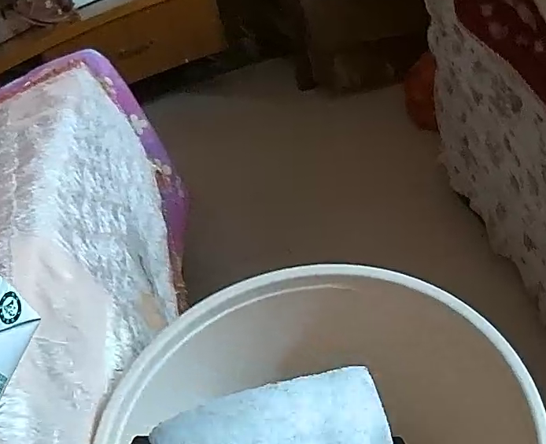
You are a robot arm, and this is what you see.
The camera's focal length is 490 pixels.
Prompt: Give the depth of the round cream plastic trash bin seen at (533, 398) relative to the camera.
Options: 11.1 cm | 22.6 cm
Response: 22.6 cm

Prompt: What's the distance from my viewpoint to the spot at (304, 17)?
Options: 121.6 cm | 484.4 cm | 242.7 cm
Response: 121.6 cm

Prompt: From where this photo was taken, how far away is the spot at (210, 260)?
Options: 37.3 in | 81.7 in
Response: 37.3 in

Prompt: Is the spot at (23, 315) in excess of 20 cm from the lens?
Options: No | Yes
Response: No

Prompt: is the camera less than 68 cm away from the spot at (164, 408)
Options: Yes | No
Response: Yes

